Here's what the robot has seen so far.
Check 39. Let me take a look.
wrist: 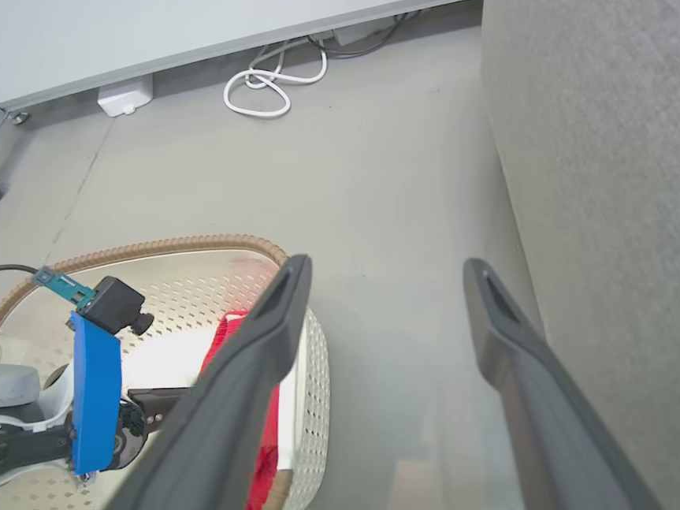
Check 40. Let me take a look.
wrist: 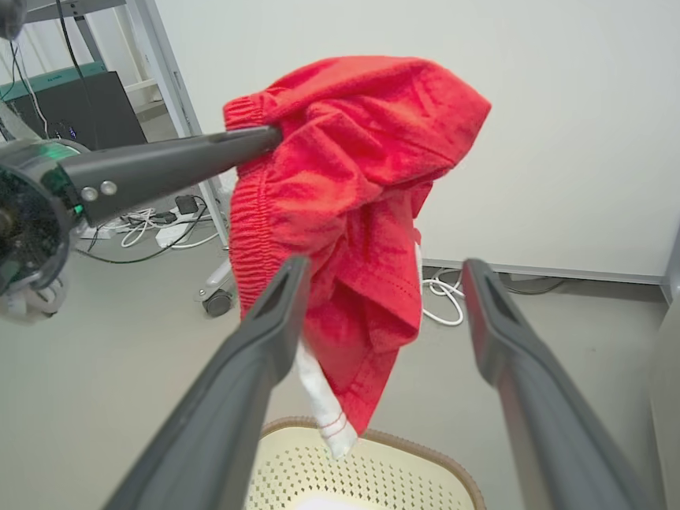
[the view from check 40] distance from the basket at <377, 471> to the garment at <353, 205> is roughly seventeen inches
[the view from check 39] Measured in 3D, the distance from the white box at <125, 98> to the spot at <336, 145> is seventeen inches.
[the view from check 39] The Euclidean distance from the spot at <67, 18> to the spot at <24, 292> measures nineteen inches.
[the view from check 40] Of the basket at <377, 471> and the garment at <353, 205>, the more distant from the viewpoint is the basket.
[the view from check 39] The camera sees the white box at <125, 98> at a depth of twenty-nine inches.
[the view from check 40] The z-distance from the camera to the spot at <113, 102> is seventy-five inches.
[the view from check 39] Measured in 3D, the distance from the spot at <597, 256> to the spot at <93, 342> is eleven inches.
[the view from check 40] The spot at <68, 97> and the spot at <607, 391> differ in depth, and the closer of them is the spot at <607, 391>.
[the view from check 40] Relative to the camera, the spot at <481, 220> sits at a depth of twenty-eight inches.
